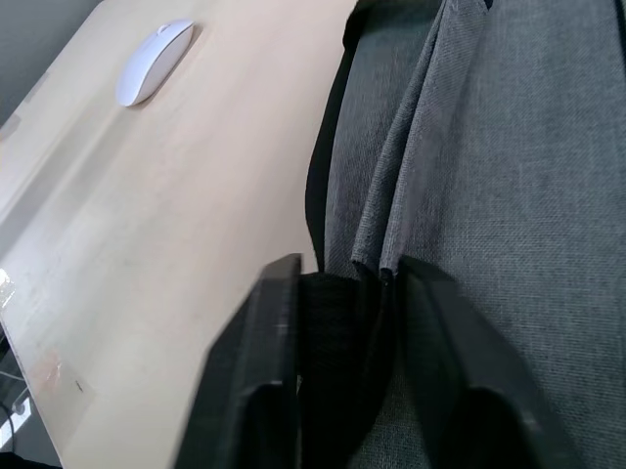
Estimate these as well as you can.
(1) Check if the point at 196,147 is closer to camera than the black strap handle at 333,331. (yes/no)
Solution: no
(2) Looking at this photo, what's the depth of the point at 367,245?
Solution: Approximately 0.091 m.
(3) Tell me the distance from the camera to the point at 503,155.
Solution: Depth: 0.108 m.
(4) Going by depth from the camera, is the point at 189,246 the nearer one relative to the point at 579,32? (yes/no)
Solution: no
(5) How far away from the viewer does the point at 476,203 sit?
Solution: Depth: 0.103 m.
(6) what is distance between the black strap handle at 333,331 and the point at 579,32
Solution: 0.123 m
